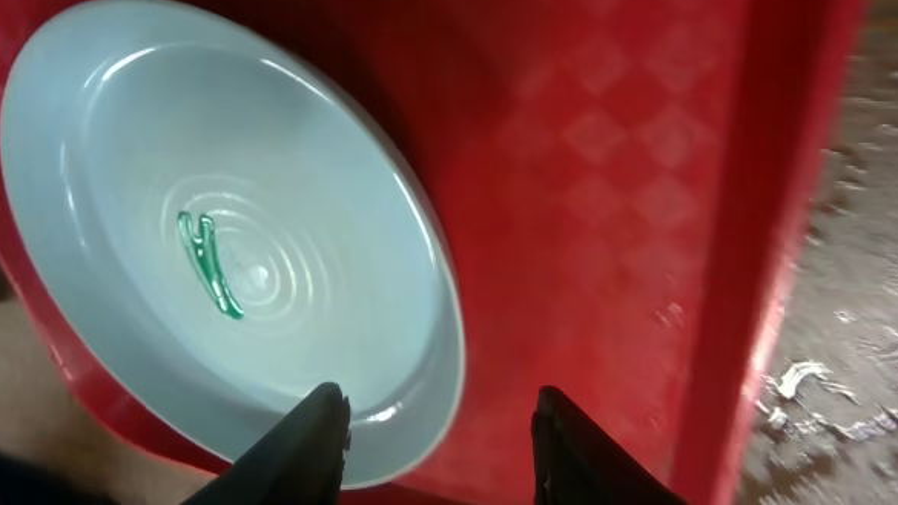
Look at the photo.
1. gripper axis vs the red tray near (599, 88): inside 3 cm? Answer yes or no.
no
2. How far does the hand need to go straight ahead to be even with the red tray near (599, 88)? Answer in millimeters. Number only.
54
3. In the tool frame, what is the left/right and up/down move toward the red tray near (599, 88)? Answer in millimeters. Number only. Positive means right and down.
40, -51
